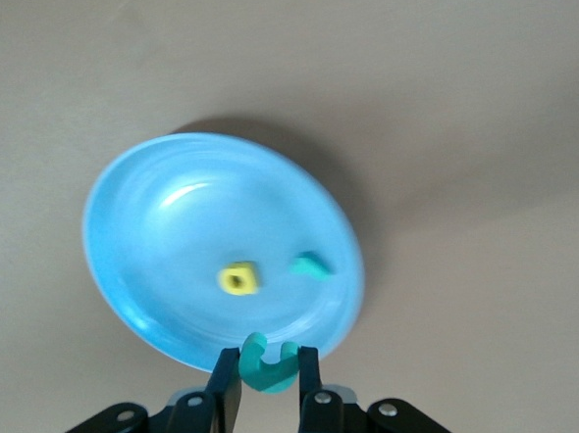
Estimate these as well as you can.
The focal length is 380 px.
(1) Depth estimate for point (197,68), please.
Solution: 0.231 metres
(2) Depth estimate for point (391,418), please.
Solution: 0.103 metres
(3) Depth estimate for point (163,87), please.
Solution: 0.240 metres
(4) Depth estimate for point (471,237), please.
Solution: 0.244 metres
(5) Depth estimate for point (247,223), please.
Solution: 0.267 metres
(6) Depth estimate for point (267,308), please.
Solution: 0.295 metres
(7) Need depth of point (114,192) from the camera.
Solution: 0.260 metres
